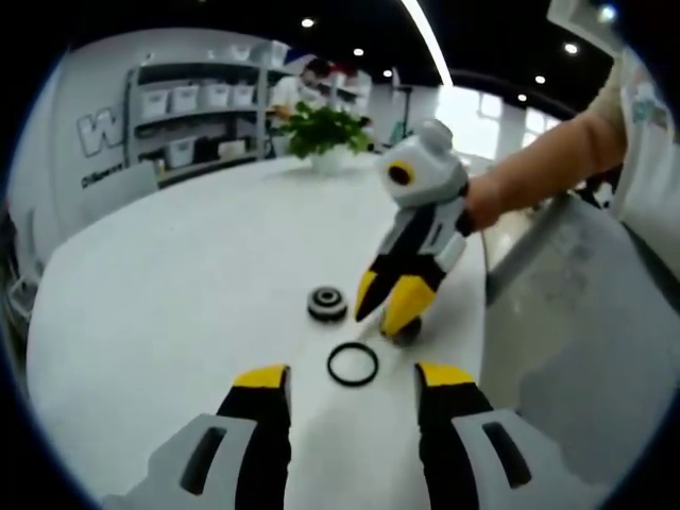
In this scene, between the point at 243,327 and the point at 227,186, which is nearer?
the point at 243,327

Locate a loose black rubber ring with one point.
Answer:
(332,366)

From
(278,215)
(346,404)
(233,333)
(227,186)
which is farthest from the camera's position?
(227,186)

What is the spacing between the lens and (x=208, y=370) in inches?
6.37

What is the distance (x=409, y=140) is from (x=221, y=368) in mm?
272

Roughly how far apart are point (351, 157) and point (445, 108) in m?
4.08

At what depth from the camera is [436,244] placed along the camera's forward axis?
0.566 ft

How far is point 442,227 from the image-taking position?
17.9 cm

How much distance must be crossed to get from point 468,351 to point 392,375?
9.0 centimetres

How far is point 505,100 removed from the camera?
116.15 inches

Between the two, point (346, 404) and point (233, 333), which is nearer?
point (346, 404)

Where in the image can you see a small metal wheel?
(407,330)

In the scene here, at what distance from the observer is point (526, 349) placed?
100.1cm

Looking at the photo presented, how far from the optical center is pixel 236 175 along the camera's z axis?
83.3cm

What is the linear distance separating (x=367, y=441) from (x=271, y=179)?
82.8 centimetres

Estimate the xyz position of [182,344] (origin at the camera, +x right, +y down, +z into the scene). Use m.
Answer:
(-0.173, 0.087, 0.177)

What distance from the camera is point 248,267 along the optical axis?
0.30 meters

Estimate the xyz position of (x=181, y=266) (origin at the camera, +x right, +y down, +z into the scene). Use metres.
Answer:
(-0.265, 0.008, 0.287)

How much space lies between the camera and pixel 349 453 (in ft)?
0.39
